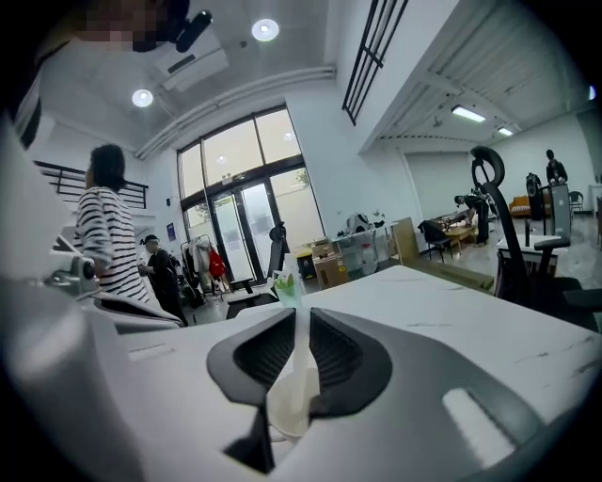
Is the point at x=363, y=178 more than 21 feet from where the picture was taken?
no
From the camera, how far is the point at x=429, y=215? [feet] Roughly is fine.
Roughly 9 feet.
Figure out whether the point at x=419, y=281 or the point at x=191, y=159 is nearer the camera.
The point at x=419, y=281 is closer.
